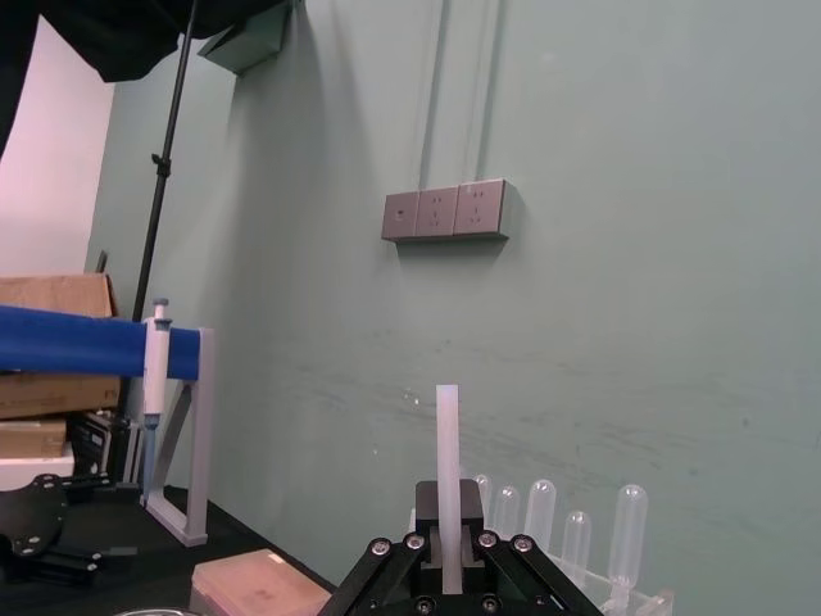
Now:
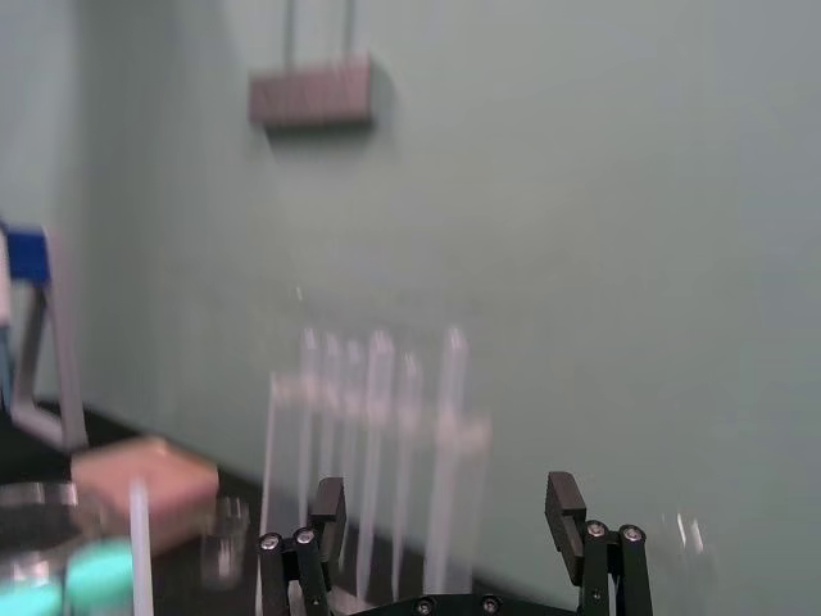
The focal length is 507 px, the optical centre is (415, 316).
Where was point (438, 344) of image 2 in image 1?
[565, 469]
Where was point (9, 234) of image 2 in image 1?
[172, 328]
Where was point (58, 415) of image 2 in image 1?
[184, 507]
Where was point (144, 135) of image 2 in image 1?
[287, 245]
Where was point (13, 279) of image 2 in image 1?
[168, 371]
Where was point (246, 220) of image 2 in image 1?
[371, 325]
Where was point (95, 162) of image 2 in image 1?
[242, 267]
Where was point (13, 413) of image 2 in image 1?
[147, 498]
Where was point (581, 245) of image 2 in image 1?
[738, 373]
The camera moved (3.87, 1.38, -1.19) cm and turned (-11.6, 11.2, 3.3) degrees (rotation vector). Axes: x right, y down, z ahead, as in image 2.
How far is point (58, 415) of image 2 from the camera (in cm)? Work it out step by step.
Match in image 1: (184, 507)
Lens distortion: small
Without the rotation = (184, 507) rotated by (11.6, -11.2, -3.3) degrees = (79, 427)
Shift in x = 79 - 58 = 21 px
Pixels from centre = 79 - 415 = -336 px
Depth = (focal length * move right - pixels from centre * move ahead) / shift = (507 * 3.87 - (-336) * (-1.19)) / 21 = (1962.09 - 399.84) / 21 = 1562.25 / 21 = 74.4 cm
